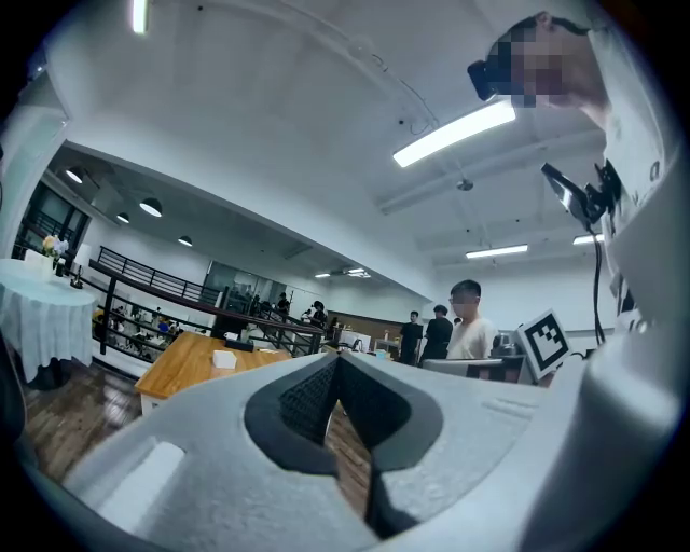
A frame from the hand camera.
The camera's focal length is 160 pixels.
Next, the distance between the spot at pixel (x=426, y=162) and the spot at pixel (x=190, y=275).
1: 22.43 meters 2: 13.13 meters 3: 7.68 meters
3
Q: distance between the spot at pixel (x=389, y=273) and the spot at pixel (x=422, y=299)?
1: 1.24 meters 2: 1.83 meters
2
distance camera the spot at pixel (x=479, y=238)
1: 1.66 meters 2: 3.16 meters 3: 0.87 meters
2
